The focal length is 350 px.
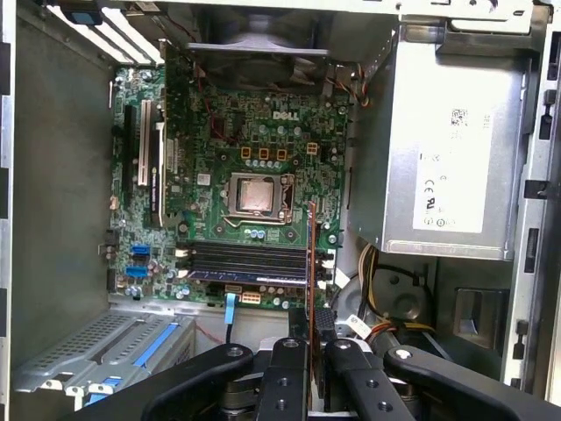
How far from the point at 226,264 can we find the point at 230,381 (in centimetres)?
26.1

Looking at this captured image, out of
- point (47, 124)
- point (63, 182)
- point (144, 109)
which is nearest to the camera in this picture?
point (47, 124)

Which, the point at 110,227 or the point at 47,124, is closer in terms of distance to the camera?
the point at 47,124

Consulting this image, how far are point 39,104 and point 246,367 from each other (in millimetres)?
272

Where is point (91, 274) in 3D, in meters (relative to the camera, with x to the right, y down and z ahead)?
(-0.192, 0.061, 0.348)

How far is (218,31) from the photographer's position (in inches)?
8.56

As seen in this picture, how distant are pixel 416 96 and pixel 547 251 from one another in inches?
4.71

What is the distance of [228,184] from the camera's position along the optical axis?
0.360 meters

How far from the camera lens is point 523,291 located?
20.6 cm

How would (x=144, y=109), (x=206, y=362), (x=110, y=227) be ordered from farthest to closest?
(x=110, y=227) → (x=144, y=109) → (x=206, y=362)

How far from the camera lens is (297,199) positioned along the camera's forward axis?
1.181 ft

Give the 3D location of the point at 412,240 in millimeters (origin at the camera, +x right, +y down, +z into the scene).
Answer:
(82, 17, 216)

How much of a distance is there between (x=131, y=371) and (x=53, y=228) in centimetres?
13.6

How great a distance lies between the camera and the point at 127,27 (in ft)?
0.888

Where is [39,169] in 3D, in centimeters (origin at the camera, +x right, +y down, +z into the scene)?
(-19.0, -3.5, 27.0)

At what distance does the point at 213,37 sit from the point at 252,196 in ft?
0.551

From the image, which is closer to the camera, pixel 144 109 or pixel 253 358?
pixel 253 358

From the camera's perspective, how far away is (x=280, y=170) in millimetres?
358

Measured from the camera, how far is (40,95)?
26.6 centimetres

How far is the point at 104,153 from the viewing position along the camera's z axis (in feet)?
1.168

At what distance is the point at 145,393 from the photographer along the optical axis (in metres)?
0.086

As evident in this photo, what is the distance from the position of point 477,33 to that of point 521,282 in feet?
0.484

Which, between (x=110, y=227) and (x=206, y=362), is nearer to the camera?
(x=206, y=362)
